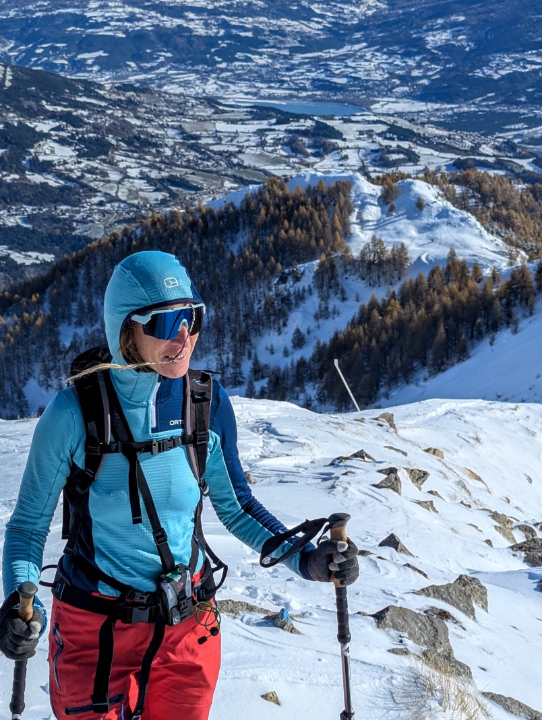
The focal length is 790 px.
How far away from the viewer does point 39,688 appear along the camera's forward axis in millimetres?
6509

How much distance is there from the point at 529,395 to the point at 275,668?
4950 centimetres

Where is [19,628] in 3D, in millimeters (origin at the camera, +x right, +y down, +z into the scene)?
(-1256, 1342, 3880)

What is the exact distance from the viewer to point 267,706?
22.2 ft

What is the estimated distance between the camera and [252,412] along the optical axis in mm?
28512

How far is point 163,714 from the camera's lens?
13.3 feet

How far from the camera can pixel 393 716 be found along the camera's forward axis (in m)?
6.98

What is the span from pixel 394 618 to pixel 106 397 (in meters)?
6.23

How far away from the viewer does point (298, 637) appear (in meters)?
8.29

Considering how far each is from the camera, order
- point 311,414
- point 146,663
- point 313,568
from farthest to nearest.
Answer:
1. point 311,414
2. point 313,568
3. point 146,663

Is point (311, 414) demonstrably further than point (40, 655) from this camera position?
Yes

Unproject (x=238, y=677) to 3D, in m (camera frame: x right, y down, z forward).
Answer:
(-0.29, 2.86, 7.12)

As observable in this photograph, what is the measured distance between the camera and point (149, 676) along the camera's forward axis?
13.3 ft

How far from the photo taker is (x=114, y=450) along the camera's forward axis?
4.02 meters

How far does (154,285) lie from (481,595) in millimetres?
9198

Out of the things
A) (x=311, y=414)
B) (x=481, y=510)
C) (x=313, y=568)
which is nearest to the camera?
(x=313, y=568)

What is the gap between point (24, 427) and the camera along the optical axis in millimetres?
25086

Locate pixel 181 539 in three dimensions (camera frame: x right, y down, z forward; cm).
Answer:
(-49, 98, 429)

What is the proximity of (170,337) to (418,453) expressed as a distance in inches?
873

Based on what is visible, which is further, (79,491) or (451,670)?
(451,670)

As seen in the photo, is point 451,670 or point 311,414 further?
point 311,414

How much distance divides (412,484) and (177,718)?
16.7m

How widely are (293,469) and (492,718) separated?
39.5 ft
